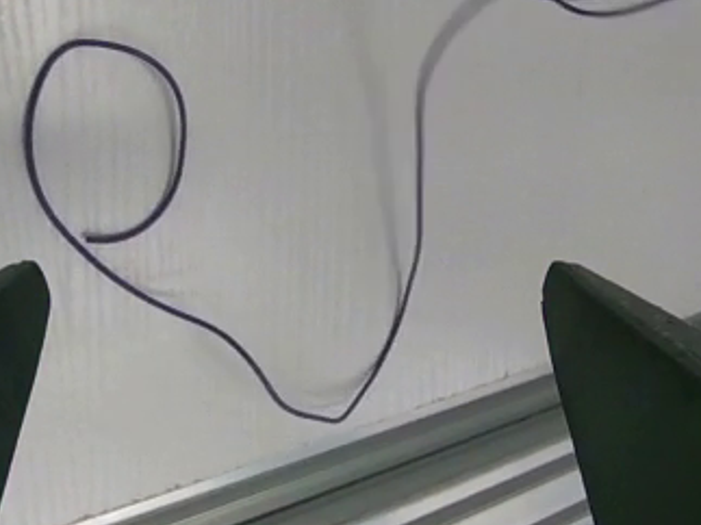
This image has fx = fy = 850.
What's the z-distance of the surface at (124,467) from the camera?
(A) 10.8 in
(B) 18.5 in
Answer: (A)
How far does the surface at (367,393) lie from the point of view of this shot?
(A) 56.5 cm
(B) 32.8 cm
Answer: (B)
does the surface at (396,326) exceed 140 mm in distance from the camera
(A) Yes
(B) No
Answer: (A)
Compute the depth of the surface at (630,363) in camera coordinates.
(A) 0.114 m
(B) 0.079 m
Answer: (A)
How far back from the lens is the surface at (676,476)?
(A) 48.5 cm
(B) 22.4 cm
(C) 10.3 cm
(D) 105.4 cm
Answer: (C)
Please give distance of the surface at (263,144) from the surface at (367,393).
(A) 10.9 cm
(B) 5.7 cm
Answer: (A)
